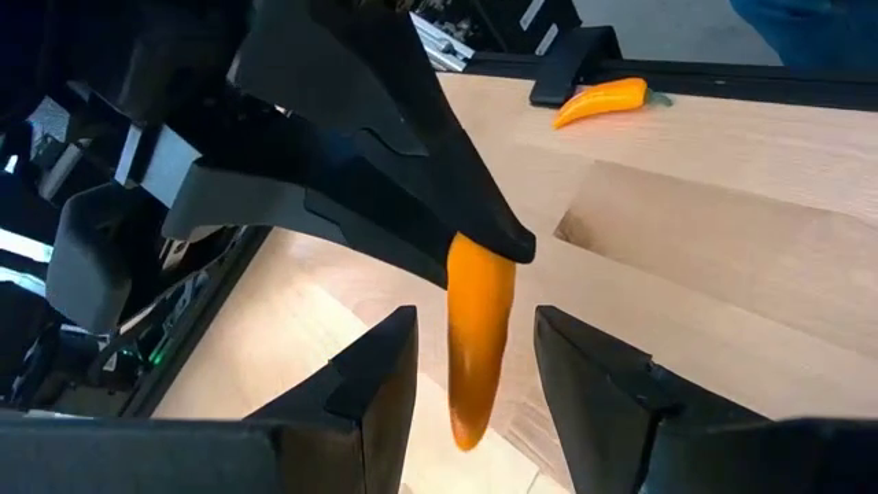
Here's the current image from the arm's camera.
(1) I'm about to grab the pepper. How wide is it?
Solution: In reality, the pepper is 0.5in wide.
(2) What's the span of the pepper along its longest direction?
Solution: Along its longest axis, the pepper measures 1.7in.
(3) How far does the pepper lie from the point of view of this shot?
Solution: The pepper has a depth from the camera of 3.9in.
